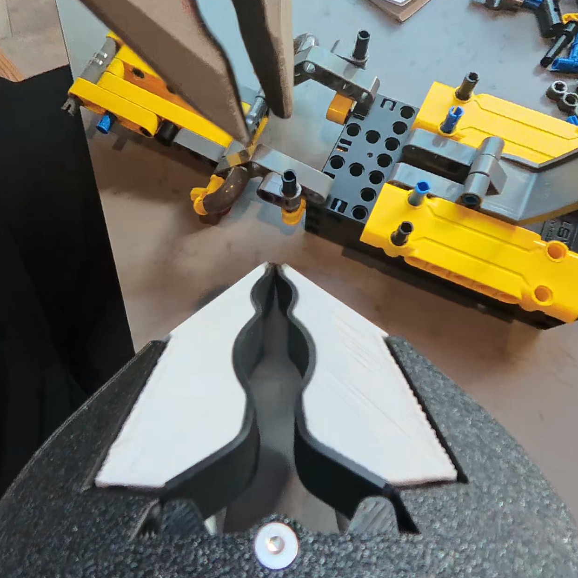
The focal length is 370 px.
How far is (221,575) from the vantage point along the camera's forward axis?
4.6 cm

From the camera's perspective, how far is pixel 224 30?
0.199m

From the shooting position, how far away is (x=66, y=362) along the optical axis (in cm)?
28.0

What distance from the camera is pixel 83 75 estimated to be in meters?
0.163

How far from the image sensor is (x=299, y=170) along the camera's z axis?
0.451 ft

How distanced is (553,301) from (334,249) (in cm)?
8.0

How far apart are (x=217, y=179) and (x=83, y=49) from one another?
0.118 metres

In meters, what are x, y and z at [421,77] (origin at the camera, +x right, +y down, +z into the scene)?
(0.064, -0.102, 0.189)

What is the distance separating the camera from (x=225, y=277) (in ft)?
0.526

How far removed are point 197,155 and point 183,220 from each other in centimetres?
2.9

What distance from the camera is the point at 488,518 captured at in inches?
2.29

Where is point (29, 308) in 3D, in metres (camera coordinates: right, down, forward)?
(-0.199, 0.015, 0.281)

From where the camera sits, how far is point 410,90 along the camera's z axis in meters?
0.187

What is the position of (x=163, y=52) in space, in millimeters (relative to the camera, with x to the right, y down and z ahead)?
(-33, -62, 100)

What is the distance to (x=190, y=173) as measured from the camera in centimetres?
17.5
